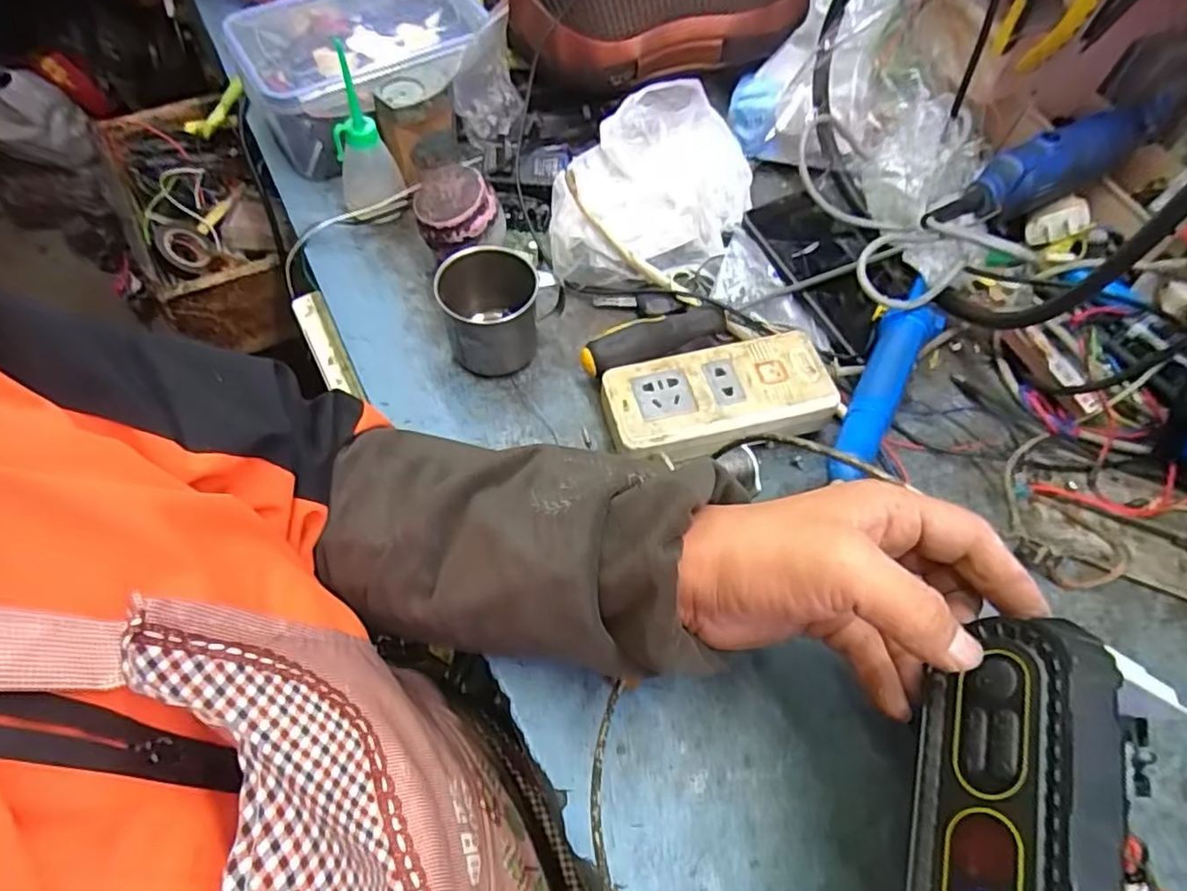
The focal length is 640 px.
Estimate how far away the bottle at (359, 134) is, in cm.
48.8
